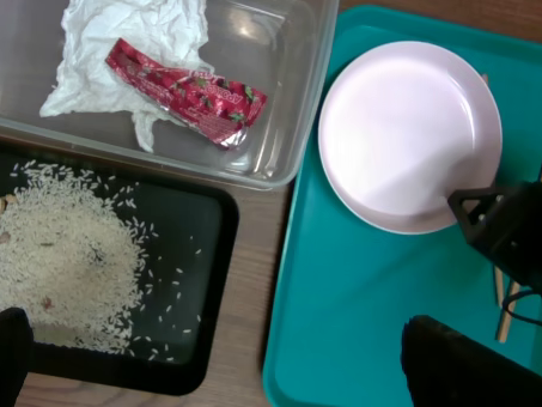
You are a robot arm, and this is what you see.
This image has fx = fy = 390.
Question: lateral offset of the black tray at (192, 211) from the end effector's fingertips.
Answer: Left by 26 mm.

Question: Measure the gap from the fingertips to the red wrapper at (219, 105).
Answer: About 266 mm.

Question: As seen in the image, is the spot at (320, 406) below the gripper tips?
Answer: Yes.

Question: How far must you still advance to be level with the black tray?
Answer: About 258 mm.

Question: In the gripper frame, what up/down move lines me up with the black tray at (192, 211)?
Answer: Down by 109 mm.

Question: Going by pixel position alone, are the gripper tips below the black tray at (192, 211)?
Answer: Yes.

